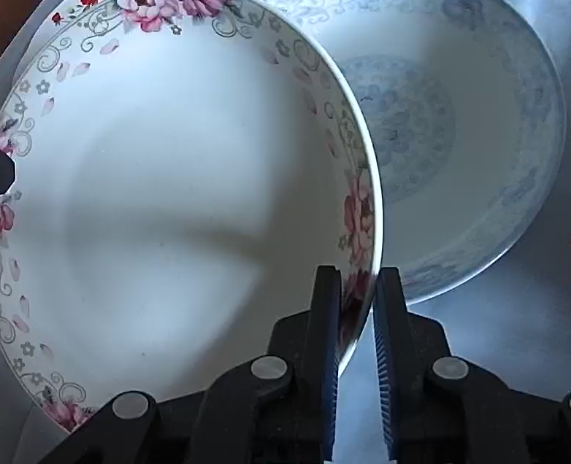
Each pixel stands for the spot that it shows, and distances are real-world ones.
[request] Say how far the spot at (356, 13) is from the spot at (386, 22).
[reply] 0.018m.
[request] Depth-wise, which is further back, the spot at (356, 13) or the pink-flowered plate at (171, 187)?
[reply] The spot at (356, 13).
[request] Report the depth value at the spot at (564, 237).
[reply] 0.164m.
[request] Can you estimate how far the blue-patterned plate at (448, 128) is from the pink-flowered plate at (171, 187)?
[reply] 0.125m.
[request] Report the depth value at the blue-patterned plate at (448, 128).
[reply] 0.192m.
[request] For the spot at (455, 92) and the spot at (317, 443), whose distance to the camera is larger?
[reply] The spot at (455, 92).
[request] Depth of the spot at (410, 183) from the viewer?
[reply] 0.192m.
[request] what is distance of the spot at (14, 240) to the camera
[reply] 0.180m.
